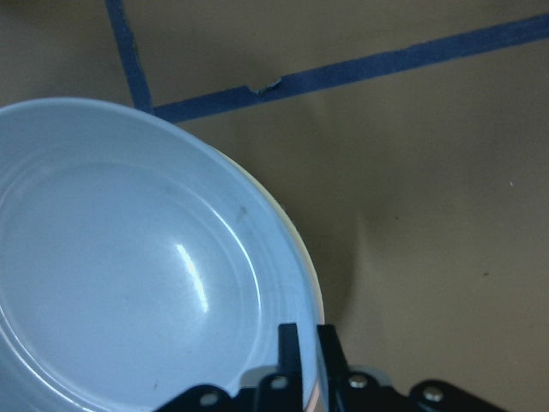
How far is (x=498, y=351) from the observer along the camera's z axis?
0.681 feet

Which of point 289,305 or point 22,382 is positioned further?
point 22,382

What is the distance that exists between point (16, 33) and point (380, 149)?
7.54 inches

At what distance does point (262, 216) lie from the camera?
0.184 m

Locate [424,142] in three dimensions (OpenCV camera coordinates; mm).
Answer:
(69, -29, 186)

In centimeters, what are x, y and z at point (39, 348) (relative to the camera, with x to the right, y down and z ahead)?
(-13.3, 8.0, 22.3)

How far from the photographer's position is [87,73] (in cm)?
20.1

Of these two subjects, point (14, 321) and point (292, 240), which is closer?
point (292, 240)

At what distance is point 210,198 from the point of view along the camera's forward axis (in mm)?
190

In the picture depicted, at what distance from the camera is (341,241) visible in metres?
0.204

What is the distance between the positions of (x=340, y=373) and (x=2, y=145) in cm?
17.2

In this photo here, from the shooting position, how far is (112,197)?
198 mm

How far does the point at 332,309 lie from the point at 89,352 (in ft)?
0.451

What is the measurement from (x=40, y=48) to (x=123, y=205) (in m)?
0.090

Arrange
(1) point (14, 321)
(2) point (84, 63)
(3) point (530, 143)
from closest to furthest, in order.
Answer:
(3) point (530, 143), (2) point (84, 63), (1) point (14, 321)

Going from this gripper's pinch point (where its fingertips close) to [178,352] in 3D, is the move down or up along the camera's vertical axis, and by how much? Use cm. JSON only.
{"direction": "down", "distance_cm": 2.2}

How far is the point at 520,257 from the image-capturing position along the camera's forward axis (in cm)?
19.3

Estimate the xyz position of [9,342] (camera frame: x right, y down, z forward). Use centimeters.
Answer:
(-14.9, 7.6, 22.0)

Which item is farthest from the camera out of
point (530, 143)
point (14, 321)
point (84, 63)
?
point (14, 321)

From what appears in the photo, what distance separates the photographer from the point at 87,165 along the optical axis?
0.191 metres

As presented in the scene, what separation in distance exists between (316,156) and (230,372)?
123mm

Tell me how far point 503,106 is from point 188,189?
14.8cm

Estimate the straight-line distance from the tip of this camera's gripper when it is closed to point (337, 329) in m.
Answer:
0.062

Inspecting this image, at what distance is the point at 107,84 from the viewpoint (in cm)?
20.1

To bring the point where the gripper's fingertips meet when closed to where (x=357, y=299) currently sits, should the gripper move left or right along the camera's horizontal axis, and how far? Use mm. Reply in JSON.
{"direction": "right", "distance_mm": 31}

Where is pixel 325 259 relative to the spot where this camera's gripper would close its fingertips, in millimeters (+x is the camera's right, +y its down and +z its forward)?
(14, -30, 48)
